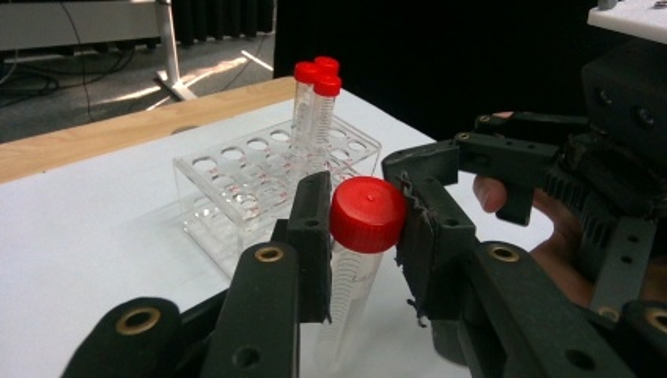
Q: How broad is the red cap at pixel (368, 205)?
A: Approximately 1.8 centimeters.
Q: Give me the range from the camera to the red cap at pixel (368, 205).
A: Around 8.3 centimeters.
